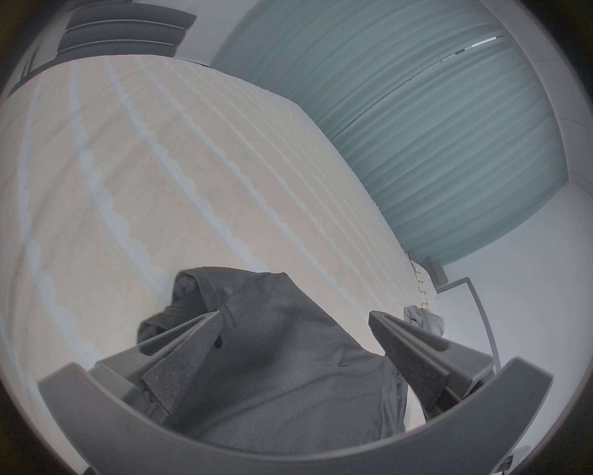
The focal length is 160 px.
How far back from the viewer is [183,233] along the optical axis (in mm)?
122

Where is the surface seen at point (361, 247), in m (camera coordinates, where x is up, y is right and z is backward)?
(-0.027, 0.172, -0.402)

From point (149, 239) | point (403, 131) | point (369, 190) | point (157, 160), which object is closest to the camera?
point (149, 239)

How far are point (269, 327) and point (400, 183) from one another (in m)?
1.475

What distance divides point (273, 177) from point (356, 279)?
251mm

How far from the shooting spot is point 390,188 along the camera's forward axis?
1222 millimetres

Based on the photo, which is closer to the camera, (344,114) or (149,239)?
(149,239)

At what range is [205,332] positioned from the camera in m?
0.074

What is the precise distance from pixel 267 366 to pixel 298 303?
72 millimetres

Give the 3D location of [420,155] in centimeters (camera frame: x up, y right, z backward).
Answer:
(65.4, 99.1, -98.4)

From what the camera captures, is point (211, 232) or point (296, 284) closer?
point (211, 232)

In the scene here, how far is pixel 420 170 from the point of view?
1045mm

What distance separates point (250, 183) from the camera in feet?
0.694

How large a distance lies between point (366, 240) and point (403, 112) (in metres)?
1.203

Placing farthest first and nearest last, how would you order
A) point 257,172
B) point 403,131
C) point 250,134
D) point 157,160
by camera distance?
point 403,131, point 250,134, point 257,172, point 157,160

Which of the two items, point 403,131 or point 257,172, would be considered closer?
point 257,172

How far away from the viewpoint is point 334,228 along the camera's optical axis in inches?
13.13

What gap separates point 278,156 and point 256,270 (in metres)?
0.250

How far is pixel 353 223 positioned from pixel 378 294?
0.205 meters

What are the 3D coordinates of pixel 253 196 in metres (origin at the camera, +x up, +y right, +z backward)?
(0.054, -0.056, -0.204)

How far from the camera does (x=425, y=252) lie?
4.653 feet

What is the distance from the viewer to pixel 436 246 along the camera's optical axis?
132.5cm

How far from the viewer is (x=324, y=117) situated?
3.654ft
